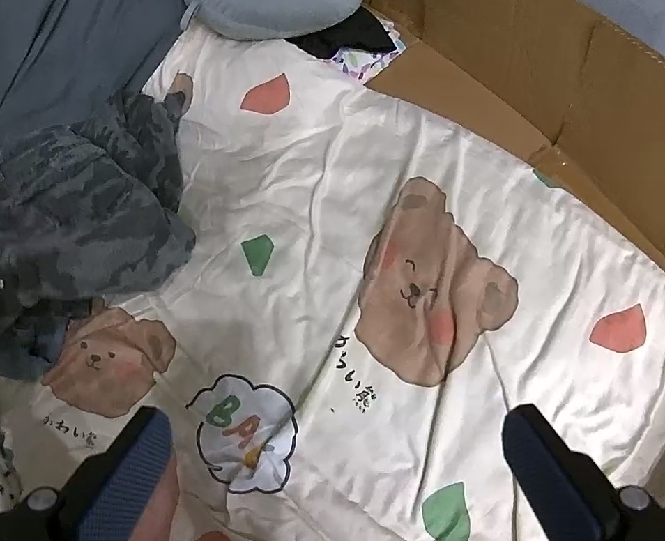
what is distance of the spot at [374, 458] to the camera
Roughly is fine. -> 41 cm.
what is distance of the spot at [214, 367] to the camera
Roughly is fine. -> 48 cm.
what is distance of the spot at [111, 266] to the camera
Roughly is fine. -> 46 cm.
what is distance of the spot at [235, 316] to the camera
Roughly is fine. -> 50 cm.
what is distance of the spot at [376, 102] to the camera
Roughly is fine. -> 57 cm.
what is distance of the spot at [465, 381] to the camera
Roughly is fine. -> 42 cm.
